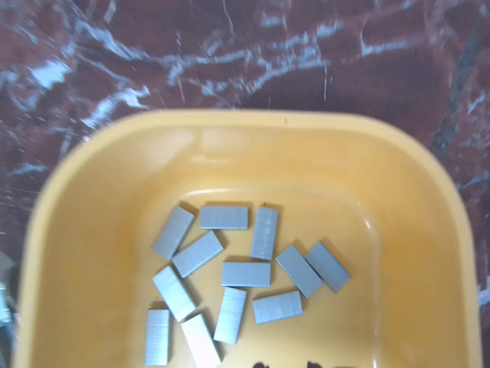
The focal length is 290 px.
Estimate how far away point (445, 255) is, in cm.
11.9
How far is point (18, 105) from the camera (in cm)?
17.6
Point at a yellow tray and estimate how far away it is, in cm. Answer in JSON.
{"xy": [360, 190], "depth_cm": 16.8}
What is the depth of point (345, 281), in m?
0.166
